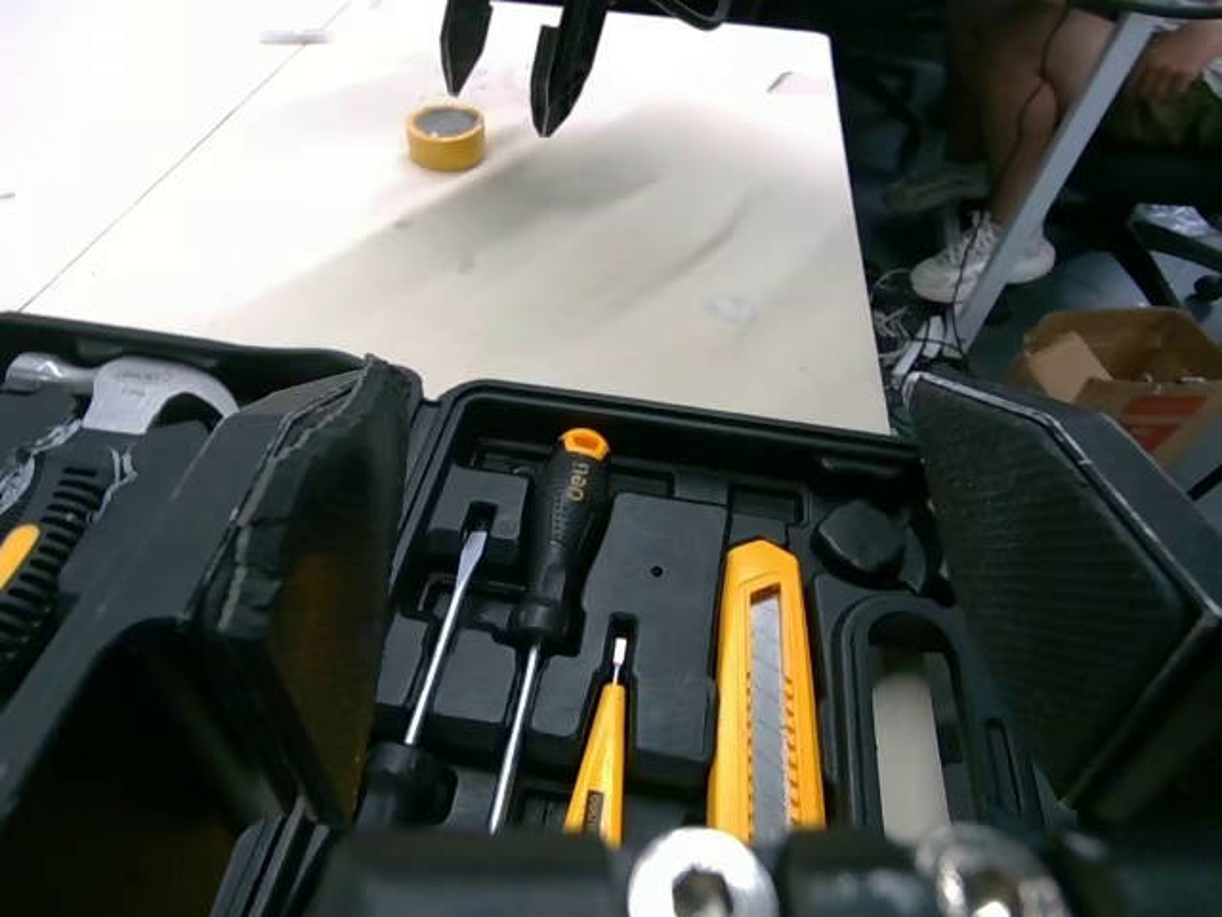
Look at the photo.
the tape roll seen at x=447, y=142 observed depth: 16.1 inches
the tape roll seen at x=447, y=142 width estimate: 1.6 inches
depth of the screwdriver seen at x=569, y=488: 9.7 inches
